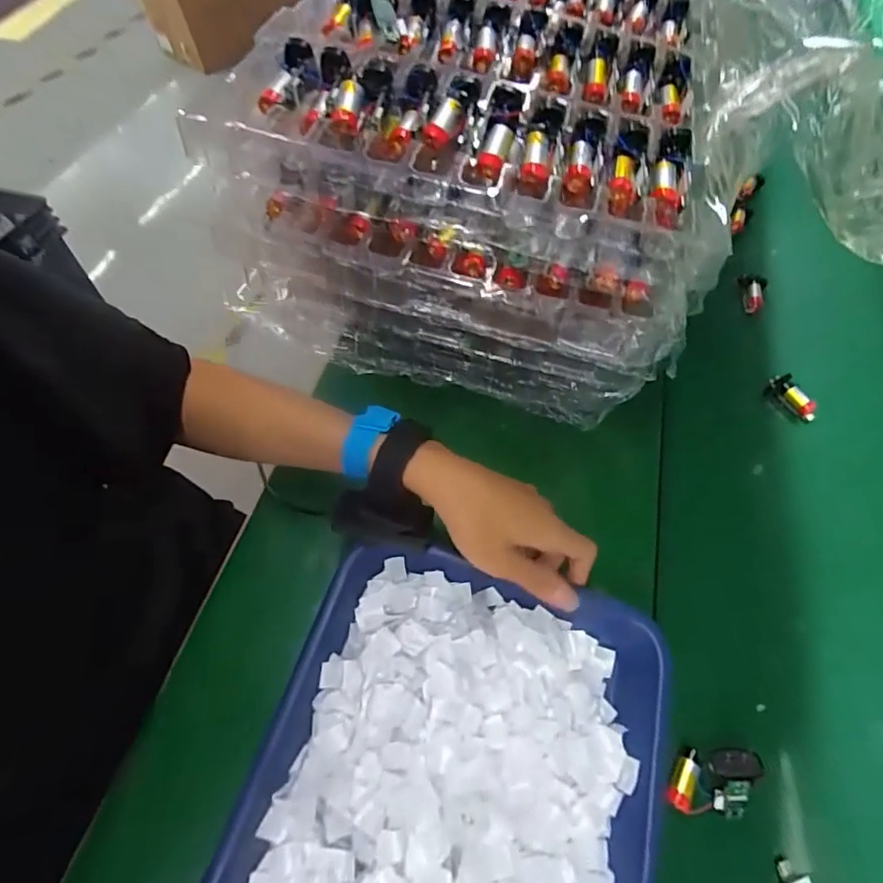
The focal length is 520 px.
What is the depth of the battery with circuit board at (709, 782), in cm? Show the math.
Edges: (670, 777), (762, 777)
Actual span ≈ 6.1 cm
Apparent span = 762 - 670 = 92 px
Depth = focal length × actual span / apparent span = 520 × 6.1 / 92 = 34.5 cm
